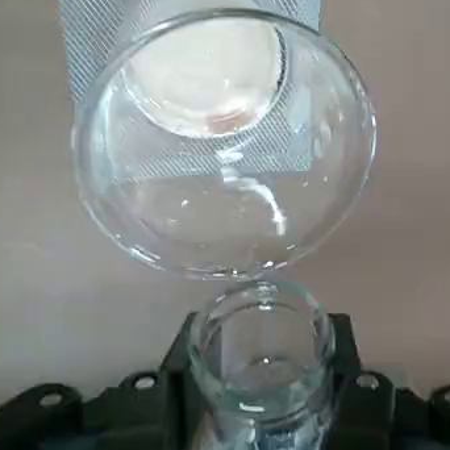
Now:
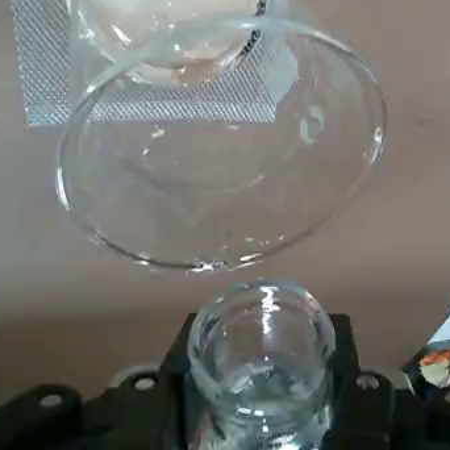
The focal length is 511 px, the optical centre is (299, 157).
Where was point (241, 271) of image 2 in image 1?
hidden
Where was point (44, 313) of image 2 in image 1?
hidden
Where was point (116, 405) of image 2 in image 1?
on the gripper
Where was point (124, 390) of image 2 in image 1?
on the gripper
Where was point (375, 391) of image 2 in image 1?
on the gripper
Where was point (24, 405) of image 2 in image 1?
on the gripper
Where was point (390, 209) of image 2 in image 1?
out of view
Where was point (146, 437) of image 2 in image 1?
on the gripper
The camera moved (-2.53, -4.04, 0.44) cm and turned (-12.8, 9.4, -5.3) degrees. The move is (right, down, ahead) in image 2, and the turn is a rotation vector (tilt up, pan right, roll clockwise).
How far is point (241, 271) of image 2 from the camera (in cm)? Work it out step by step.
Same point in image 1: hidden, so can't triangulate
Depth by eye ~ 59.7 cm
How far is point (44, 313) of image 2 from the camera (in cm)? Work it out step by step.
Same point in image 1: hidden, so can't triangulate
Depth by eye ~ 54.0 cm
